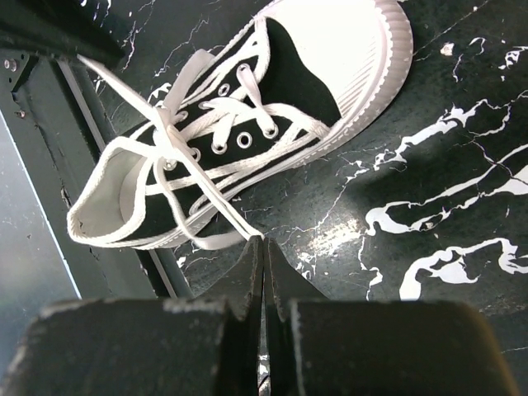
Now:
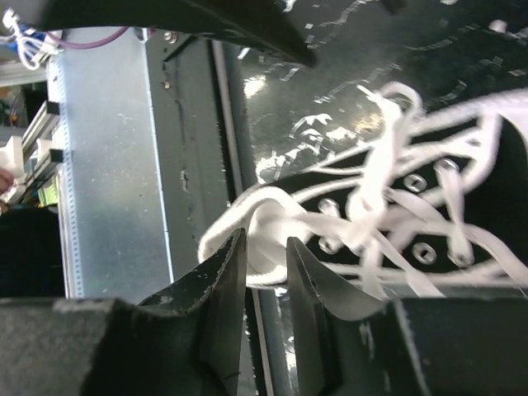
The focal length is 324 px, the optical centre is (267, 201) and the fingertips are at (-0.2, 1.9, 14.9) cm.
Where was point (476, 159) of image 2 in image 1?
[258, 54]
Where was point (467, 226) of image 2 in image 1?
[265, 105]
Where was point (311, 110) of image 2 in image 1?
[154, 84]
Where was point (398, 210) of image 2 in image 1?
[215, 113]
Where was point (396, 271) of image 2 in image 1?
[227, 165]
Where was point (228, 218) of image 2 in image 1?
[89, 185]
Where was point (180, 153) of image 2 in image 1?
[54, 175]
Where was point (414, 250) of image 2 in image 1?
[237, 140]
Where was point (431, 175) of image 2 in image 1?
[234, 80]
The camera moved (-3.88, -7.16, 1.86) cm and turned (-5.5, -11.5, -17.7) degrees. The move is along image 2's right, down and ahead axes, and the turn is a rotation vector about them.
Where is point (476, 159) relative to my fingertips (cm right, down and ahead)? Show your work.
In image 1: (258, 54)
Lens distortion: small
Without the rotation = (258, 54) rotated by (5.5, 11.5, 17.7) degrees = (378, 25)
Shift in y = 25 - 159 = -134 px
Pixels from centre = 25 - 201 = -176 px
Depth = (focal length * move down - pixels from centre * move ahead) / shift = (324 * (-7.16) - (-176) * 1.86) / (-134) = (-2319.84 - (-327.36)) / (-134) = -1992.48 / (-134) = 14.9 cm
Right of the camera = (x - centre x) * depth / focal length = (476 - 267) * 14.9 / 324 = 9.6 cm
Down from the camera = (y - centre y) * depth / focal length = (159 - 201) * 14.9 / 324 = -1.9 cm
From the fingertips = (right, down, depth) - fingertips = (9.6, -1.9, 14.9) - (-0.2, 1.9, 14.9) = (9.8, -3.8, 0.0) cm
Between the fingers? no
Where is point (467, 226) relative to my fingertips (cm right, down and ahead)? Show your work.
In image 1: (265, 105)
Lens distortion: small
Without the rotation = (265, 105) rotated by (5.5, 11.5, 17.7) degrees = (367, 82)
Shift in y = 82 - 226 = -144 px
Pixels from centre = 82 - 201 = -119 px
Depth = (focal length * move down - pixels from centre * move ahead) / shift = (324 * (-7.16) - (-119) * 1.86) / (-144) = (-2319.84 - (-221.34)) / (-144) = -2098.5 / (-144) = 14.6 cm
Right of the camera = (x - centre x) * depth / focal length = (467 - 267) * 14.6 / 324 = 9.0 cm
Down from the camera = (y - centre y) * depth / focal length = (226 - 201) * 14.6 / 324 = 1.1 cm
From the fingertips = (right, down, depth) - fingertips = (9.0, 1.1, 14.6) - (-0.2, 1.9, 14.9) = (9.2, -0.8, -0.3) cm
Between the fingers? no
